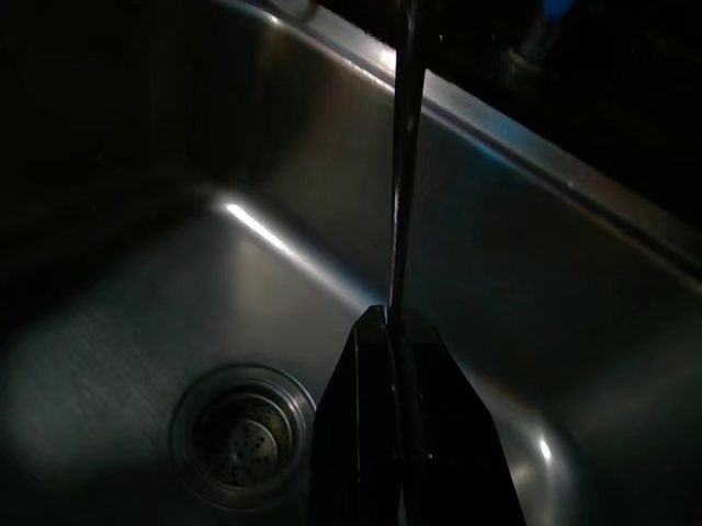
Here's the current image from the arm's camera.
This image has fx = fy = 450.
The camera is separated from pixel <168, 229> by 404 mm.
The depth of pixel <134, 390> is 323 mm.
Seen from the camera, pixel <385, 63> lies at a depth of 311 mm.
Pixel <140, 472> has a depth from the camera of 295 mm.
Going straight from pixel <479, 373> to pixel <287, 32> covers 312 mm.
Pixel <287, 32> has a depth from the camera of 331 mm.
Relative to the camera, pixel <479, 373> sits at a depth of 368 mm.
